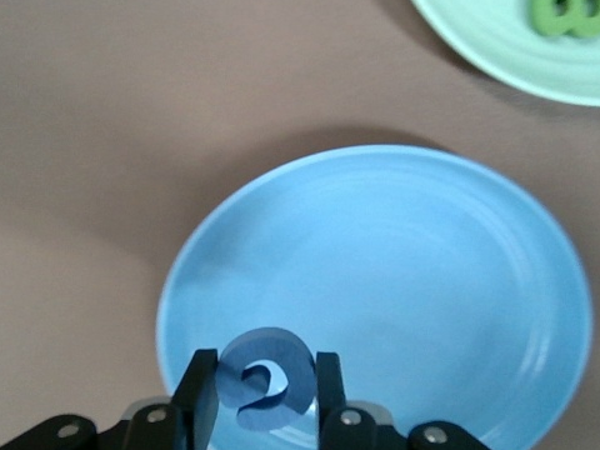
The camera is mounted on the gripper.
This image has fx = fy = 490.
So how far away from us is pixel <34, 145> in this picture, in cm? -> It's roughly 21.8 centimeters from the lens.
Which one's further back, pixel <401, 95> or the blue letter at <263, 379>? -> Pixel <401, 95> is farther.
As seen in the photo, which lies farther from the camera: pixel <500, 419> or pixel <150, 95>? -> My answer is pixel <500, 419>.
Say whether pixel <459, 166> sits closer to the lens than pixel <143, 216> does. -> yes
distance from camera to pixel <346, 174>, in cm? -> Roughly 20.5 centimeters.
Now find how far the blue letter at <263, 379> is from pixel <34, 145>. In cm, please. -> Estimated: 15.3 centimeters.
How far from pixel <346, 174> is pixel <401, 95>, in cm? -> Roughly 4.1 centimeters in a straight line.
